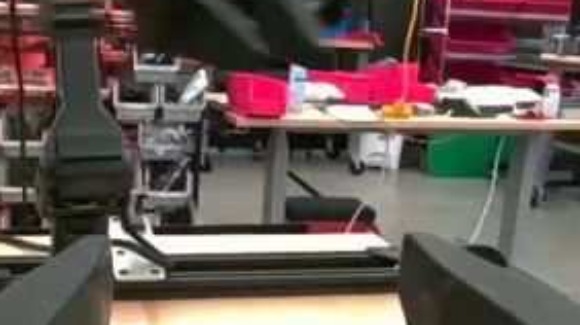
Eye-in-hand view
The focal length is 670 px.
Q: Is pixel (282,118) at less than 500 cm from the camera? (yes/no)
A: yes
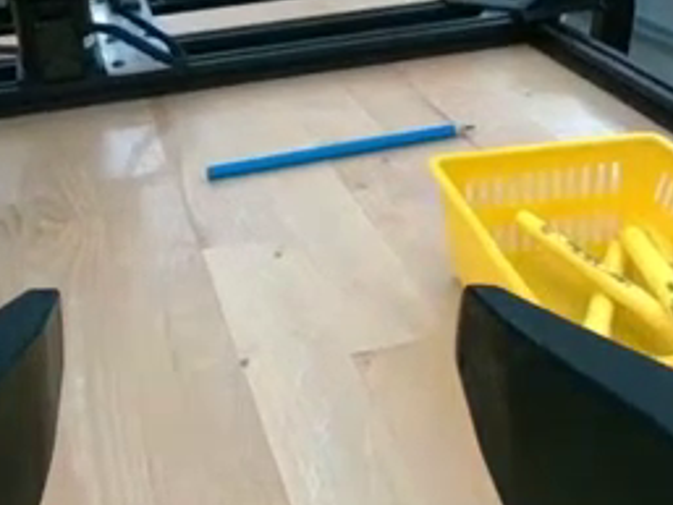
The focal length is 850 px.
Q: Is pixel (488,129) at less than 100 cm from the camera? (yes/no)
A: yes
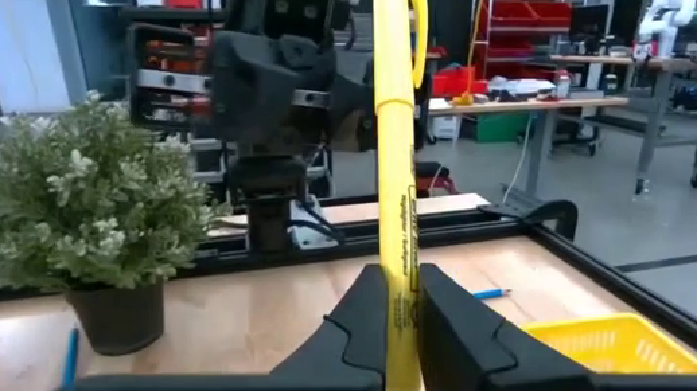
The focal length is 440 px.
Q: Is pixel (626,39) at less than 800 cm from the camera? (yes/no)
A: yes
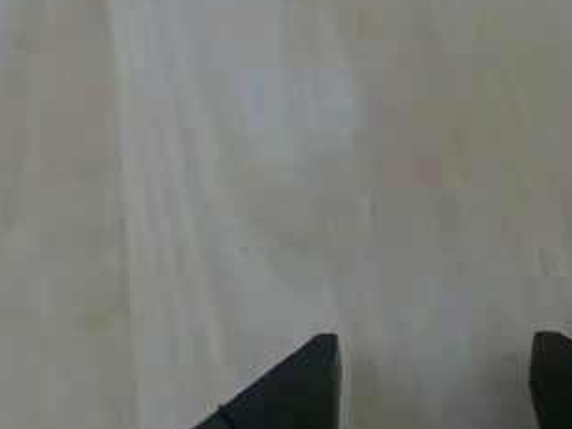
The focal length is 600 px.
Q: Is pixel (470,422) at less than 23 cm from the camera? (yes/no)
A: yes
